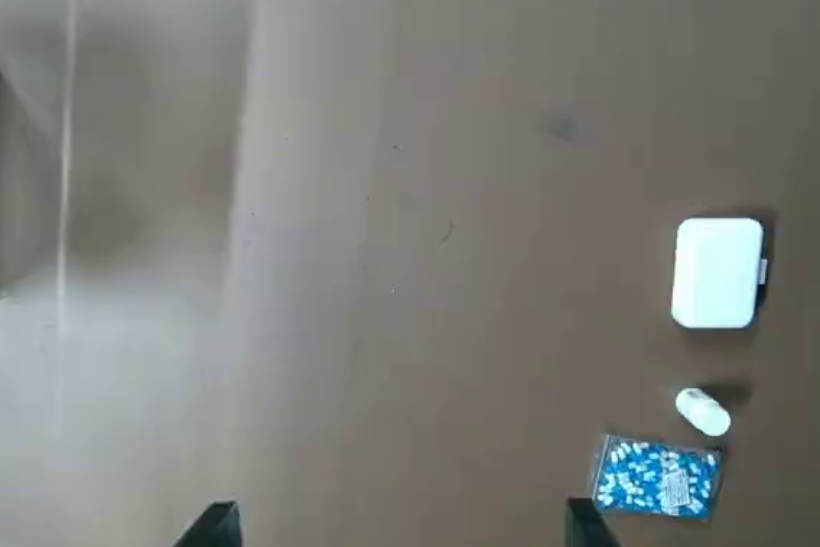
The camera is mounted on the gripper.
Query: To get the blue packet onto the small white box @ x=719, y=267, is the required image direction down or up?
Result: up
Query: Is the blue packet thinner than 59 millimetres in width? Answer yes or no.
Result: no
